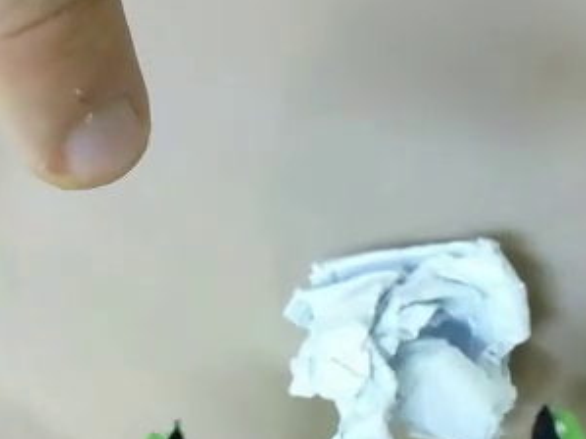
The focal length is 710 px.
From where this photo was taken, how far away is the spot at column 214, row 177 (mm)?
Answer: About 195 millimetres.
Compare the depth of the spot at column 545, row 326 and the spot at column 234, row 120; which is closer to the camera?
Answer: The spot at column 545, row 326.
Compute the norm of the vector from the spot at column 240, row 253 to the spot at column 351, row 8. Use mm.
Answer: About 70 millimetres.
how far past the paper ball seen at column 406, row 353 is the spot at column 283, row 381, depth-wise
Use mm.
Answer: About 40 millimetres.
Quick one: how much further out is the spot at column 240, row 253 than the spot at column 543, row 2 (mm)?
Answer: About 39 millimetres.
